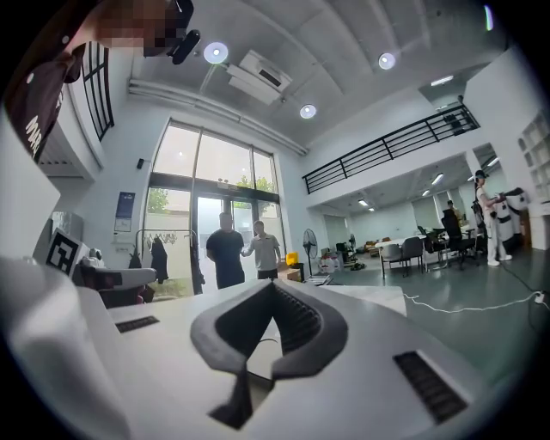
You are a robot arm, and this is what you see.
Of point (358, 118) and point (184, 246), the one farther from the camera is point (358, 118).
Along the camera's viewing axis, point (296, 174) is 481 centimeters out.
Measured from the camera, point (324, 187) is 418 centimeters away.
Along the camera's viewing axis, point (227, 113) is 291 centimeters out.
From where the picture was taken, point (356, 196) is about 433 centimeters away.
